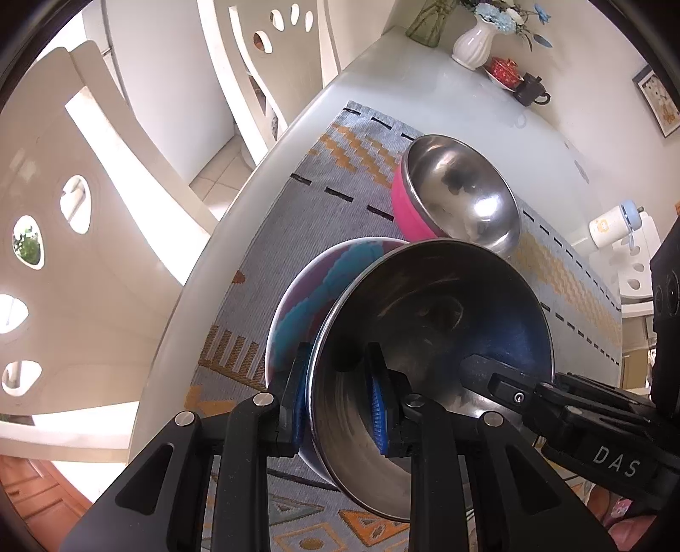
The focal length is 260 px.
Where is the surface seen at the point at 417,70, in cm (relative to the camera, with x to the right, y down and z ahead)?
(15.0, -40.0, 34.8)

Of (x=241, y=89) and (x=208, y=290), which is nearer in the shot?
(x=208, y=290)

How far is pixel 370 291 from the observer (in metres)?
0.108

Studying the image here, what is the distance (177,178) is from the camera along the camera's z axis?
23.2 centimetres

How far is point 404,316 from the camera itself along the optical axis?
0.129 meters

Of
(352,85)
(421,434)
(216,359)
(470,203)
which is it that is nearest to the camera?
(421,434)

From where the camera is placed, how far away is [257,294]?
0.177m

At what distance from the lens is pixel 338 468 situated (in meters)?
0.080

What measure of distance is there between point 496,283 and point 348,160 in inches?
7.12

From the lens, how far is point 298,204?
8.04 inches

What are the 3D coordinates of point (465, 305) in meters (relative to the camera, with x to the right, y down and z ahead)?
(0.068, 0.012, 0.125)

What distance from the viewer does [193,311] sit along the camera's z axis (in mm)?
163

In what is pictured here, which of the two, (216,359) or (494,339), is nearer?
(494,339)

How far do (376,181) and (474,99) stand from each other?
0.386 meters

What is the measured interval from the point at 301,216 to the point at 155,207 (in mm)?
173

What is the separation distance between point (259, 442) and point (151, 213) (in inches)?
10.54

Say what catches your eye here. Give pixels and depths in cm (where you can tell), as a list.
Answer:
- red cup [503, 69]
- woven mat [298, 220]: 20.0 cm
- white vase [474, 40]
- dark teapot [530, 88]
- white table [425, 86]: 32.7 cm

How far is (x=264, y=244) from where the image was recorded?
0.618 feet
